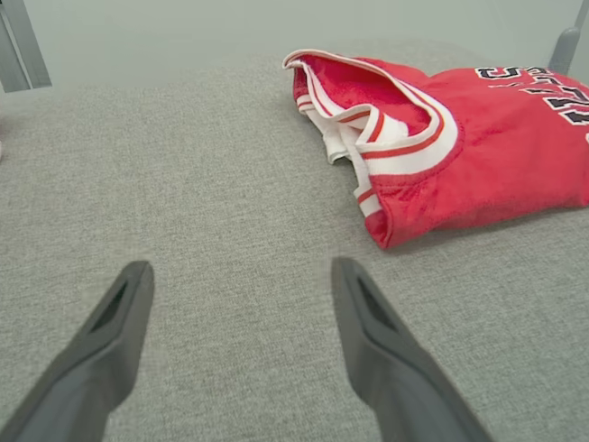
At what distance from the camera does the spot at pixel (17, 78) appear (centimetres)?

67.2 cm.

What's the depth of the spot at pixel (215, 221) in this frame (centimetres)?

24.3 cm.

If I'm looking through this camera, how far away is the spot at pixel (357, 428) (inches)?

6.7 in.

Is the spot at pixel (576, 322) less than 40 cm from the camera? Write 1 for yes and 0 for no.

1

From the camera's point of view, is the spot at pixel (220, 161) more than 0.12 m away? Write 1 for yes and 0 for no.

1

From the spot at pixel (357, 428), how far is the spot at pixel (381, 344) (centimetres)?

10.3 cm.

